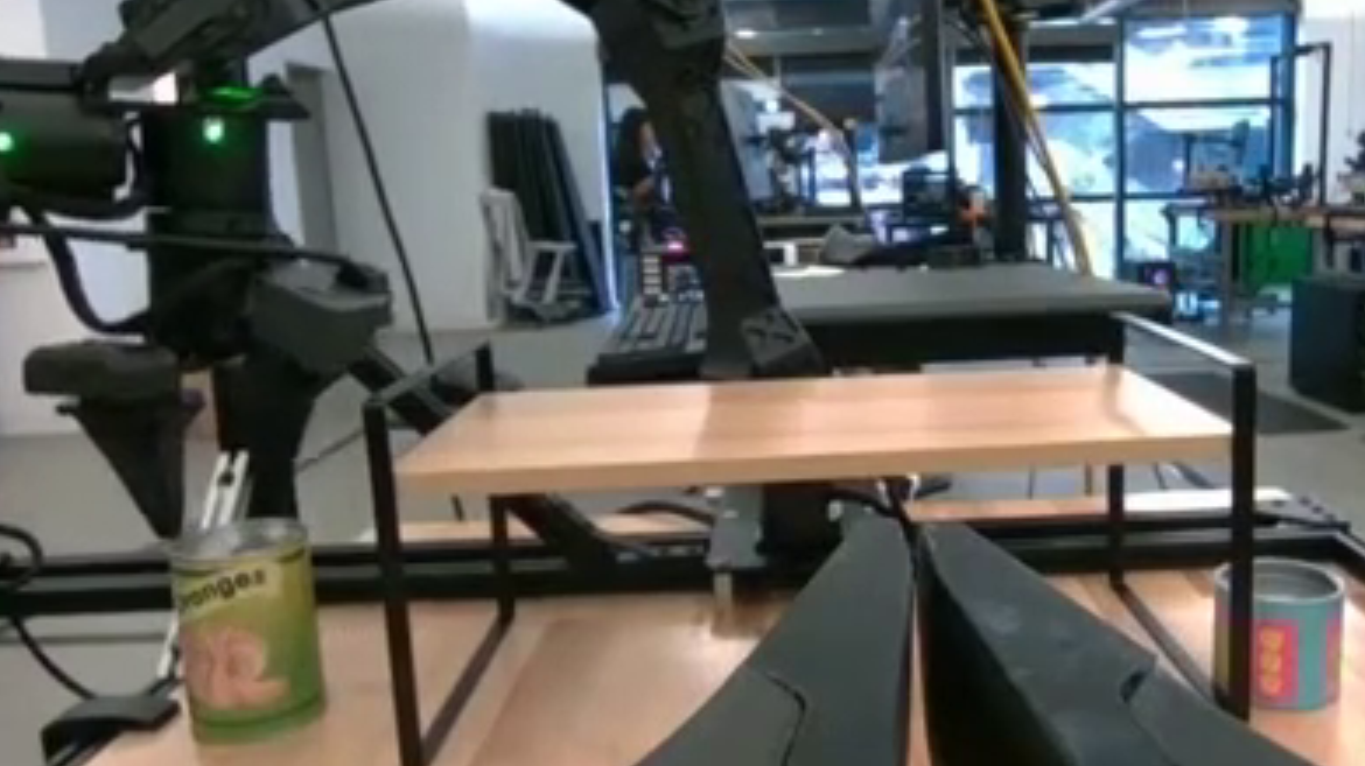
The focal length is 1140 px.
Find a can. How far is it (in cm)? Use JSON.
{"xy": [246, 620], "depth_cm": 57.2}
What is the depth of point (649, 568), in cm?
77.2
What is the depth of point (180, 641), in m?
0.580
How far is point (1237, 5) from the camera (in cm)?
543.6
